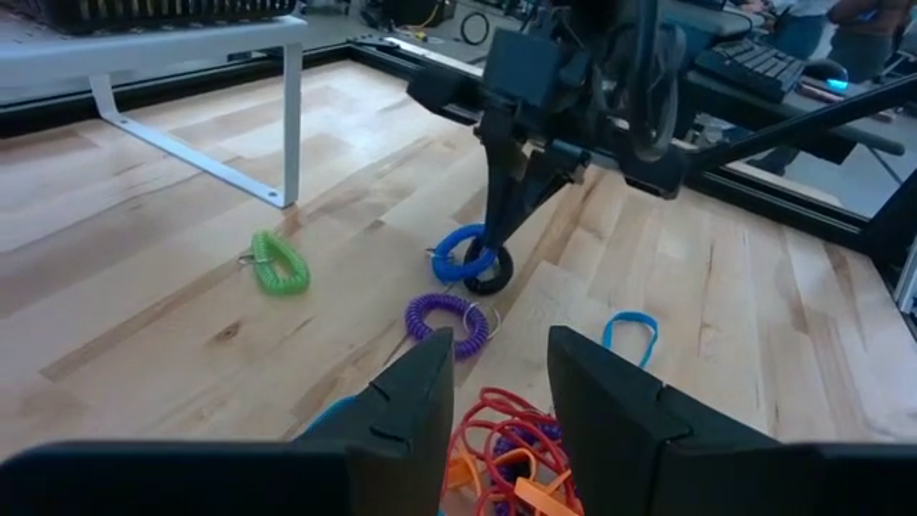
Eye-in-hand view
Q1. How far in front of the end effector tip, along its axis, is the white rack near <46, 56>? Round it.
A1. approx. 10 centimeters

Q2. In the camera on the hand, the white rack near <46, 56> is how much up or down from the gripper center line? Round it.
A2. 7 centimeters up

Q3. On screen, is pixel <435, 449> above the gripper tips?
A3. no

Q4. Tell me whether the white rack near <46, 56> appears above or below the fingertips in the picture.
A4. above

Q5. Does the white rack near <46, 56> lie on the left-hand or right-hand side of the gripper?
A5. left

